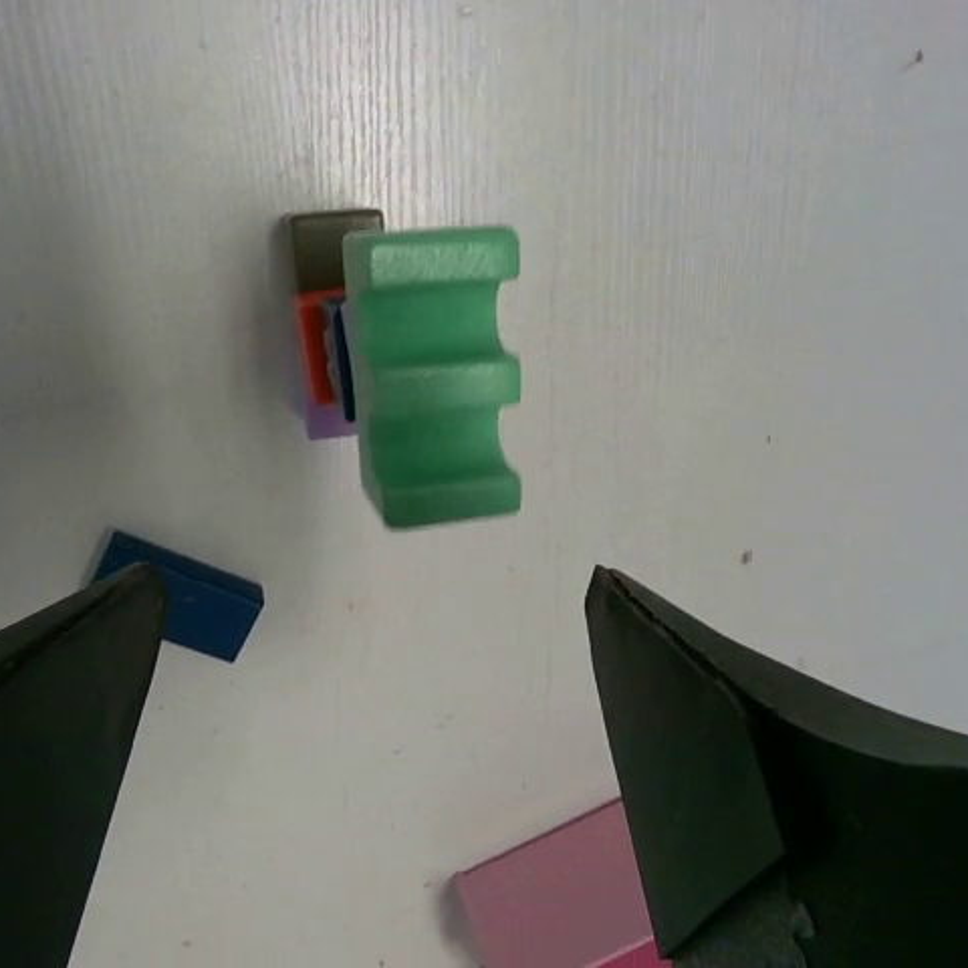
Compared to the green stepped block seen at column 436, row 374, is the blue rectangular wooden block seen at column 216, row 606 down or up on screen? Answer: down
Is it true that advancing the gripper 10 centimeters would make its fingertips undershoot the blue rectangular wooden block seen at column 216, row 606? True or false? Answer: False
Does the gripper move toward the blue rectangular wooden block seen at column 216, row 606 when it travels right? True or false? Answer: False
